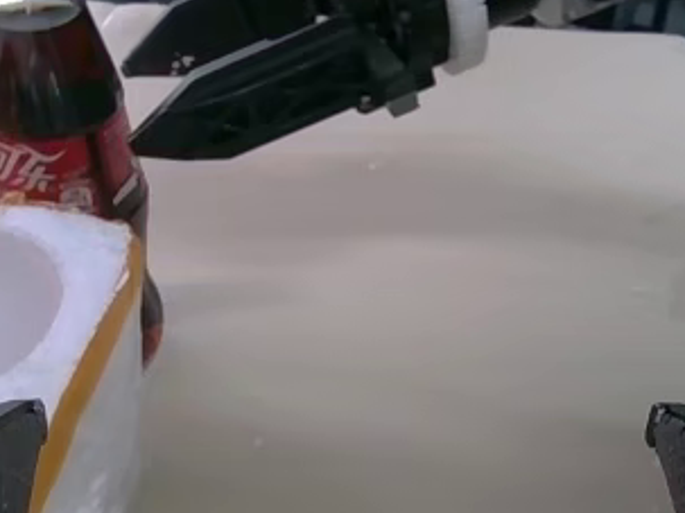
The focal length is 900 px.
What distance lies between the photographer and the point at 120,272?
23.8cm

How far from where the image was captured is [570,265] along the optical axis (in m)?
0.424

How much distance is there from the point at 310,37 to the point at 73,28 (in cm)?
7.5

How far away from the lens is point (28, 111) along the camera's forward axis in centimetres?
28.1

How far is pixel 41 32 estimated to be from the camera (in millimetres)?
277

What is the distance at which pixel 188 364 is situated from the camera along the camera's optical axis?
0.350m

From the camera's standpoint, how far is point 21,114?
0.282m

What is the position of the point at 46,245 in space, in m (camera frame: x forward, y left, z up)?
(0.250, 0.084, 0.003)

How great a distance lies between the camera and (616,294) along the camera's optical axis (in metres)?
0.408

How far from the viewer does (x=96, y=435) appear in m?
0.230

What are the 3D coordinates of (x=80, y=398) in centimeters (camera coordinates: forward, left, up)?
(21.3, 6.4, -3.5)

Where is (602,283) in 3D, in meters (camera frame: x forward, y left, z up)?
(0.414, -0.116, -0.013)

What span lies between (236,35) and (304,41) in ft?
0.264

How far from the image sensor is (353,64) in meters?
0.279

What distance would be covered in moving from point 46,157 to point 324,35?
9.6 centimetres

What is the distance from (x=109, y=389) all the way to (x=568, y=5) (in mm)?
197

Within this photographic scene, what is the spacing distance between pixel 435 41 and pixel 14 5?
0.129 m

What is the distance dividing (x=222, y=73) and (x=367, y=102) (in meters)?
0.046
